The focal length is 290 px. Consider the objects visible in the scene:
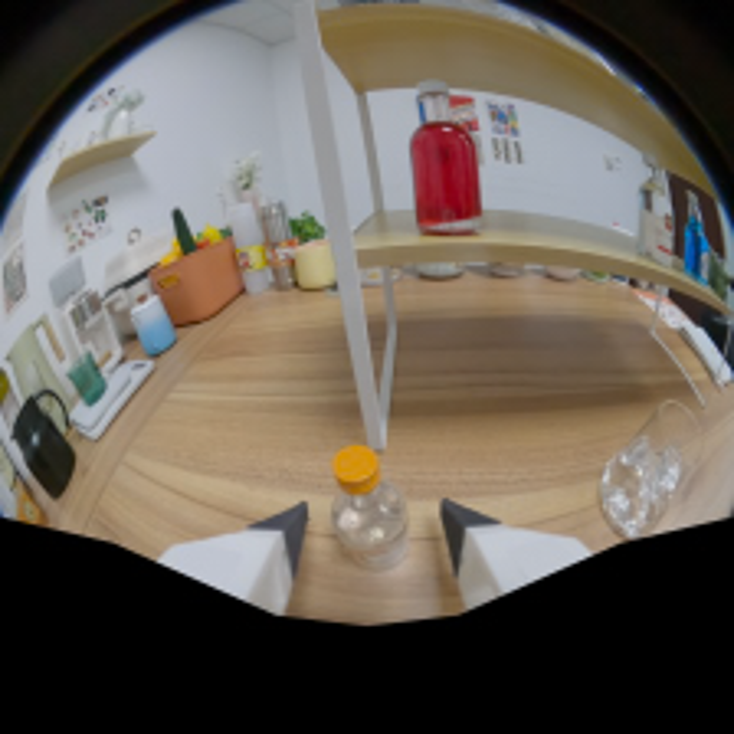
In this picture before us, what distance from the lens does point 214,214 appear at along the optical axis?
0.977 meters

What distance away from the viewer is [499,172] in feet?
4.589

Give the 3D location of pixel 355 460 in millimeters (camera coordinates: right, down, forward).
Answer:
(-5, 36, 107)

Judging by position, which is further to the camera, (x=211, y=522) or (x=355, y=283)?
(x=211, y=522)

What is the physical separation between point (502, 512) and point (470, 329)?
10.13 inches

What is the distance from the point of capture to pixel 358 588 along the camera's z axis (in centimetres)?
13.8

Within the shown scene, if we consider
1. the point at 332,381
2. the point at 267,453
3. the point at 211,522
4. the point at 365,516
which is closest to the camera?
the point at 365,516

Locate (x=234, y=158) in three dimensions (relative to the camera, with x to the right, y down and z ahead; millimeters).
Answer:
(-665, -1054, 1014)

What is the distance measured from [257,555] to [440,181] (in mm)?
178

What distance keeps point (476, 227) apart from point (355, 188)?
186.9 cm

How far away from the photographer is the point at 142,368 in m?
0.393

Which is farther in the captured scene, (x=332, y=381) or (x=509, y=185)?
(x=509, y=185)

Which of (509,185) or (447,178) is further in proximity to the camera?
(509,185)

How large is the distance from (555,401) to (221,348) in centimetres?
46.5

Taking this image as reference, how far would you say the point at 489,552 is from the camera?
0.233 feet

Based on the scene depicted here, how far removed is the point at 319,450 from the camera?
0.236 m

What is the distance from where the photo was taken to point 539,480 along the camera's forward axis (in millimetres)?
177

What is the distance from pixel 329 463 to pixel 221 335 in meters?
0.361

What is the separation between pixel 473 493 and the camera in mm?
182

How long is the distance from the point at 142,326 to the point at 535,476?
2.045 ft

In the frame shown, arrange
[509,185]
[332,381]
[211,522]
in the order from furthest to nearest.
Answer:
[509,185], [332,381], [211,522]

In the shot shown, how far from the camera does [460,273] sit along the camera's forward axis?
1.790ft

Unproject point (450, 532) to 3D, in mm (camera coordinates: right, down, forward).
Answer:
(37, 73, 109)
